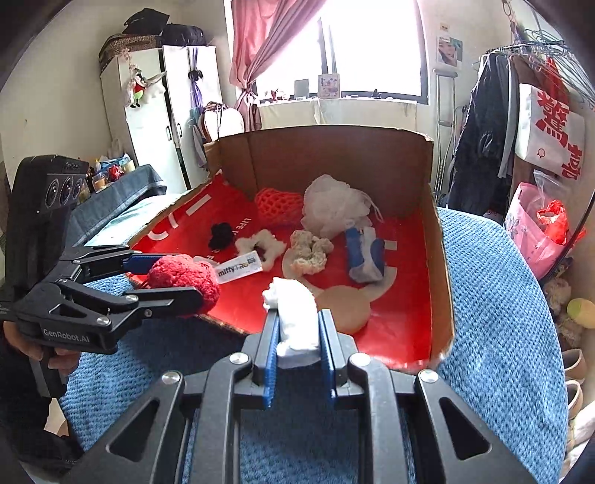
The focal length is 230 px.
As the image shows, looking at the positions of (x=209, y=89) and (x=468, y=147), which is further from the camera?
(x=209, y=89)

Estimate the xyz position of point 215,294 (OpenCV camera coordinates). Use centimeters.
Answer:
(-5.8, 2.5, 15.3)

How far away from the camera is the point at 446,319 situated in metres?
0.122

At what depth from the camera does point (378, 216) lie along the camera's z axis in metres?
0.335

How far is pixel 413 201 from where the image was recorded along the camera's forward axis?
0.307 m

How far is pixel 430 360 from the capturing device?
11.1 cm

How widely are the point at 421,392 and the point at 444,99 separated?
188.3cm

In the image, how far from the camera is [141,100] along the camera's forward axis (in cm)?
101.2

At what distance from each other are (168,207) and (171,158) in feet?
5.250

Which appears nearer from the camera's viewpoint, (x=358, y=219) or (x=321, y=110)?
(x=358, y=219)

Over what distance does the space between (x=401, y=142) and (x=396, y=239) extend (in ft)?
0.447

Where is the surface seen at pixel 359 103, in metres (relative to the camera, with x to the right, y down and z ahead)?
(0.477, -1.219, 1.446)

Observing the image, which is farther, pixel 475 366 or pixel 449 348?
pixel 475 366

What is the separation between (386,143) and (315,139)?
0.335 feet

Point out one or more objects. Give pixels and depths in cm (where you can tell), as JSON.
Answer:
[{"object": "white soft wad", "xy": [295, 317], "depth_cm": 11.0}, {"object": "blue knit blanket", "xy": [494, 309]}]

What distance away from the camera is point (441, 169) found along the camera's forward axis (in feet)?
4.668

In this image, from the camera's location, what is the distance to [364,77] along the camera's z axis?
1.353 meters

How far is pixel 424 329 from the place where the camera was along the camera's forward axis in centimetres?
16.5
